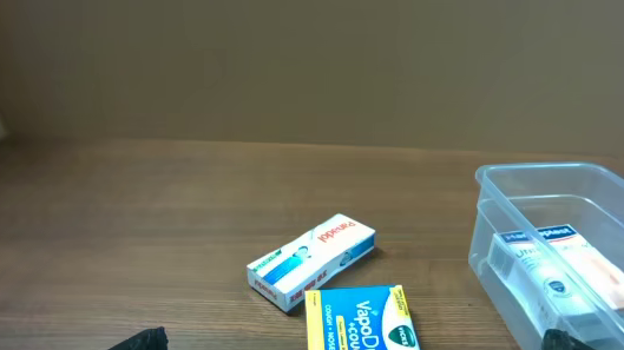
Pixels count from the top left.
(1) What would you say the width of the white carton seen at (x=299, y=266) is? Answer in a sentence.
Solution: A grasp on the white carton seen at (x=299, y=266) requires a jaw opening of about 47 millimeters.
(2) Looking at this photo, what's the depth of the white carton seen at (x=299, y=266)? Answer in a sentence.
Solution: The distance between the lens and the white carton seen at (x=299, y=266) is 328 millimeters.
